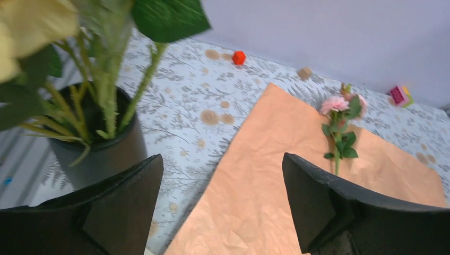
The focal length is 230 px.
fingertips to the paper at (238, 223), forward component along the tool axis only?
about 4.2 cm
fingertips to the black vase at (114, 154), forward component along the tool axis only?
about 2.5 cm
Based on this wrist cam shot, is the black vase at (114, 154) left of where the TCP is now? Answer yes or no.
yes
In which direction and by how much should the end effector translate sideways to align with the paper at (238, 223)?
right by 2.3 cm
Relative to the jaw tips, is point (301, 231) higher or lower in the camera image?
lower
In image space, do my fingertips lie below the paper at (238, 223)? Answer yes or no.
no
